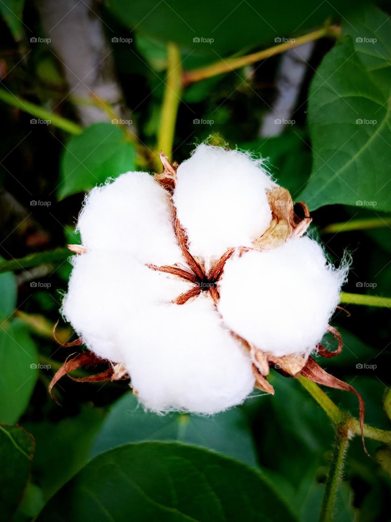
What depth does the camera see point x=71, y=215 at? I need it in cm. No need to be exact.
19 centimetres.
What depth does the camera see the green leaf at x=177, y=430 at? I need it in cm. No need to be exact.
15 centimetres.
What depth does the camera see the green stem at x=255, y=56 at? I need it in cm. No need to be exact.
17 centimetres.
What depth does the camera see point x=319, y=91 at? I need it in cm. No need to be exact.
14 centimetres.
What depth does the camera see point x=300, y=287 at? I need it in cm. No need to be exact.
11 centimetres.
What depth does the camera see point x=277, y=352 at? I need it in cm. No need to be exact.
11 centimetres.
